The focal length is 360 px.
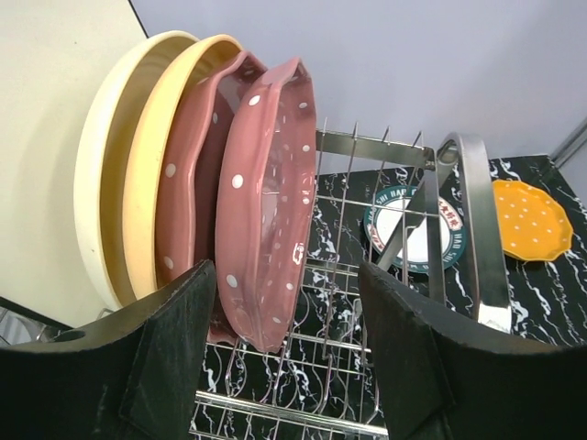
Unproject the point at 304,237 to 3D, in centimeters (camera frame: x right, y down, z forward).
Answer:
(0.9, 1.4, 33.6)

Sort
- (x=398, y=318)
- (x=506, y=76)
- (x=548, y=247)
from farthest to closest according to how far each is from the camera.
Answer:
1. (x=548, y=247)
2. (x=506, y=76)
3. (x=398, y=318)

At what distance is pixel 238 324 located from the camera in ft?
0.646

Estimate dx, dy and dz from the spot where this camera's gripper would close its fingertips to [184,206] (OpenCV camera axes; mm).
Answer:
(-49, -27, 15)

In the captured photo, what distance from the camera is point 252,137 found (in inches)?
6.72

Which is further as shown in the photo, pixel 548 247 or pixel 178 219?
pixel 548 247

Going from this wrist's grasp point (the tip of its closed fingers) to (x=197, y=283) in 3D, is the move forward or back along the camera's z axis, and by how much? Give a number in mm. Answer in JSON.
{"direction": "back", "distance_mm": 34}

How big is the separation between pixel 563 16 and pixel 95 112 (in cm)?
69.4

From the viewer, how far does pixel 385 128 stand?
27.68 inches

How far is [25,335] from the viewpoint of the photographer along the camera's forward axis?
0.595 m

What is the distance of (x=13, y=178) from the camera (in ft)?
0.629

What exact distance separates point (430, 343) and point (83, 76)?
0.257 meters

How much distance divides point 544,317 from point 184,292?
2.412ft

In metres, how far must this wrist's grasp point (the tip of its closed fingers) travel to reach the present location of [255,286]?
0.028

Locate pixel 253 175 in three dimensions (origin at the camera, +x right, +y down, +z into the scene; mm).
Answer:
(-19, -22, 163)

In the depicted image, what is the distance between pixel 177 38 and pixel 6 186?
0.409 feet

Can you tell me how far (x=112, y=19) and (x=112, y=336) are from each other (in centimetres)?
25.8

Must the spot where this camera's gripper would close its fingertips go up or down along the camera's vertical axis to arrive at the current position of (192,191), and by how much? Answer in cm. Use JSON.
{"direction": "up", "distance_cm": 3.4}

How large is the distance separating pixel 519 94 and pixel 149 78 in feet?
2.385

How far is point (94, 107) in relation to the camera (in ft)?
0.554

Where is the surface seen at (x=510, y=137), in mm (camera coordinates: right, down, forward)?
(478, -191, 785)

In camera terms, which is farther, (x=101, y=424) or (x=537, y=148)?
(x=537, y=148)

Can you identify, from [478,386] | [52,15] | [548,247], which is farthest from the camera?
[548,247]

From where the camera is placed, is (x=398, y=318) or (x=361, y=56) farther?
(x=361, y=56)

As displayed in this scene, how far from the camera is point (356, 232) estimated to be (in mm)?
719

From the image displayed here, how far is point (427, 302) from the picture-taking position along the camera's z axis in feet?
0.320

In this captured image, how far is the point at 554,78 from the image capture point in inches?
25.80
